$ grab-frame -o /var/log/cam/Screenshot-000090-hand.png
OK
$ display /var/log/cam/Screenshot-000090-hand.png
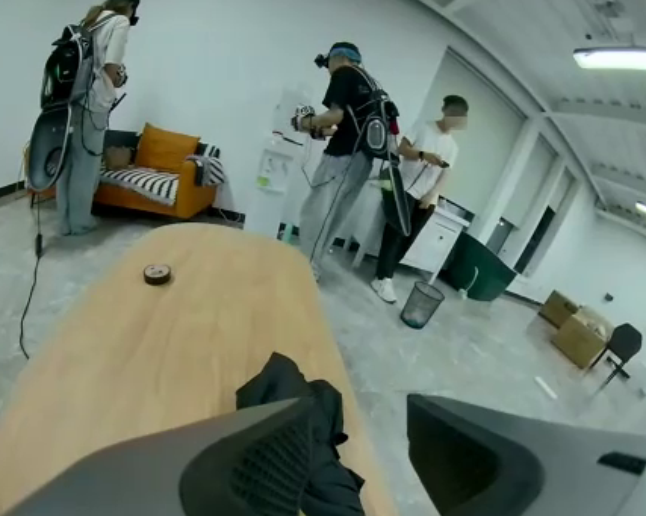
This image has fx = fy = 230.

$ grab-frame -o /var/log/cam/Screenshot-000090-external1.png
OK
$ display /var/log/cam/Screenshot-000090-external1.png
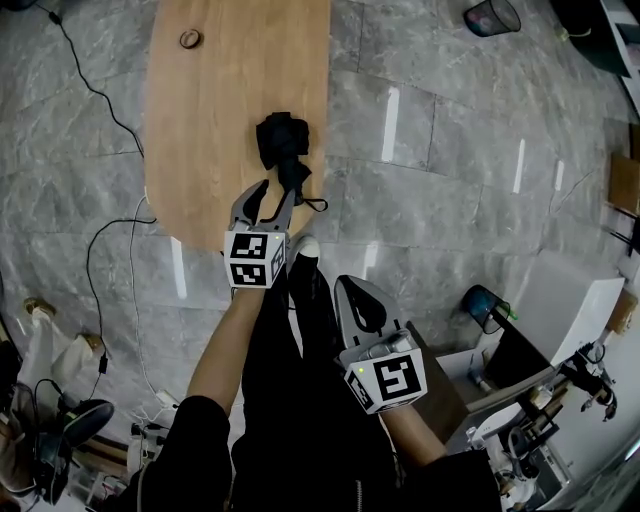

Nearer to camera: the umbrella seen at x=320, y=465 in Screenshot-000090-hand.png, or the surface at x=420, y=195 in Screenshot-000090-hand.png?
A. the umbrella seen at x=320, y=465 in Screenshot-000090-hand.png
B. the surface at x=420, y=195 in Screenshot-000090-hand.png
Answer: A
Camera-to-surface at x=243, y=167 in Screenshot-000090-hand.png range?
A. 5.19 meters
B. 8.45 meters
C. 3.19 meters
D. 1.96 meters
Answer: D
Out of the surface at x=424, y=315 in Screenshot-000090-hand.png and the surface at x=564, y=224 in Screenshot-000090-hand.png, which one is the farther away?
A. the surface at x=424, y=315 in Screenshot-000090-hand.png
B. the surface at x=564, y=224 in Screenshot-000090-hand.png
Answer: B
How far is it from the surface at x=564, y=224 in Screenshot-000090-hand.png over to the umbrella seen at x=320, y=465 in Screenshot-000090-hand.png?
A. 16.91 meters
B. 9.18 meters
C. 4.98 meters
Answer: C
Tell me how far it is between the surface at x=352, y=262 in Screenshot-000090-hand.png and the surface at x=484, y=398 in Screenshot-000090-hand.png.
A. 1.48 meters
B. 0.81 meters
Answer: A
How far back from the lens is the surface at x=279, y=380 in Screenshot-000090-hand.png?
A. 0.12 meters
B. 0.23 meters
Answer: B
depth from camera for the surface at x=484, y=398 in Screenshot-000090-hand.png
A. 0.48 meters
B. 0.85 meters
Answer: B
